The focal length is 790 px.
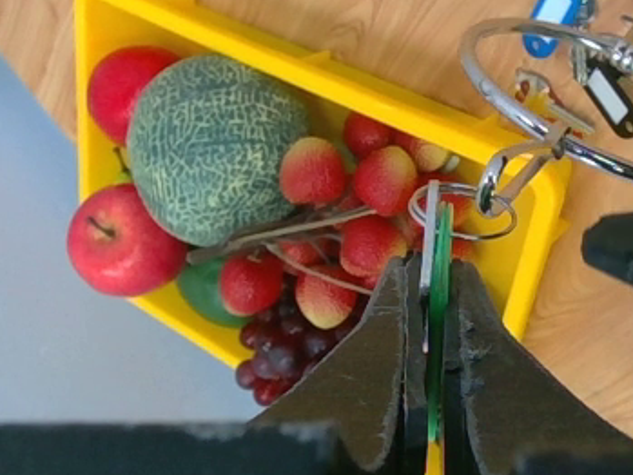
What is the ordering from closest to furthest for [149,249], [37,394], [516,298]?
[516,298]
[149,249]
[37,394]

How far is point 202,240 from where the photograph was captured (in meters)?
0.493

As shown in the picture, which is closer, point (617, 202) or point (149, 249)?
point (617, 202)

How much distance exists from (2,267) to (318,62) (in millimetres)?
356

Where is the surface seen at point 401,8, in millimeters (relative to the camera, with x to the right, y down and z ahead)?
(52, -139, 465)

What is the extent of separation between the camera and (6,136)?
0.772 metres

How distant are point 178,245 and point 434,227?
0.437m

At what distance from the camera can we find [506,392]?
0.083 m

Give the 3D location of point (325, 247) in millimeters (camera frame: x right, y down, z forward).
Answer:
(7, 5, 479)

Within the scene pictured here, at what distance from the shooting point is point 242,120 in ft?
1.511

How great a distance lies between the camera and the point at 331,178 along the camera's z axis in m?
0.451

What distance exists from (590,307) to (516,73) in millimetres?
147

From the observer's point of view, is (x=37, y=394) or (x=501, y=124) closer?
(x=501, y=124)

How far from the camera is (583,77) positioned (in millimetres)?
399

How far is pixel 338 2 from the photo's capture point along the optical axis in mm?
494

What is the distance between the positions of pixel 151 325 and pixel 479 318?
0.643 meters

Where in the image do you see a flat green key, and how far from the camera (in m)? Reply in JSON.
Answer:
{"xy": [439, 260], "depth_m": 0.121}

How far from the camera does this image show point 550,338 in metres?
0.484
